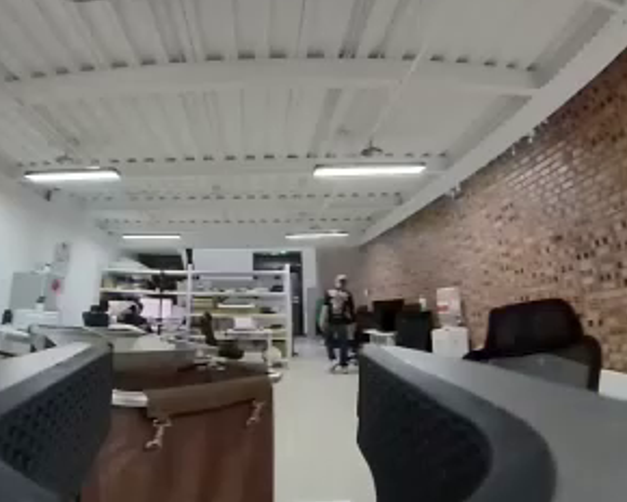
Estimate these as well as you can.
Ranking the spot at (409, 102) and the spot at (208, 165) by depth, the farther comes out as the spot at (208, 165).
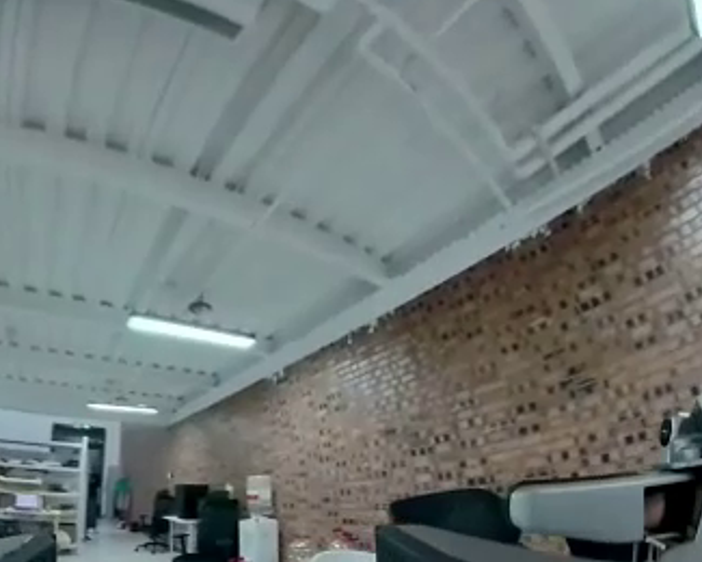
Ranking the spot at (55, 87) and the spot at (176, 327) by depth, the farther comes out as the spot at (176, 327).
